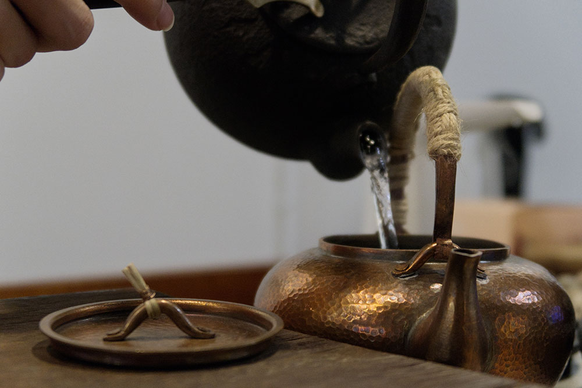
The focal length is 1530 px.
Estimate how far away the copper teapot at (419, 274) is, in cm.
69.9
